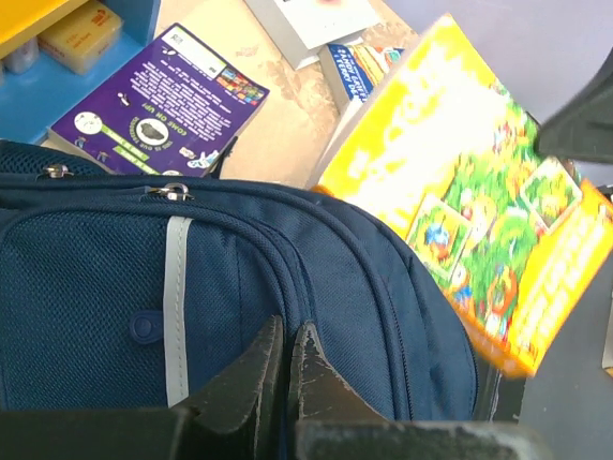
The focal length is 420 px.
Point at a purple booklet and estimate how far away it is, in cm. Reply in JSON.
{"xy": [157, 102], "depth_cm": 42.5}
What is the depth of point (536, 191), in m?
0.276
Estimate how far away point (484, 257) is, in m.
0.265
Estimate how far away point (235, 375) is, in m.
0.093
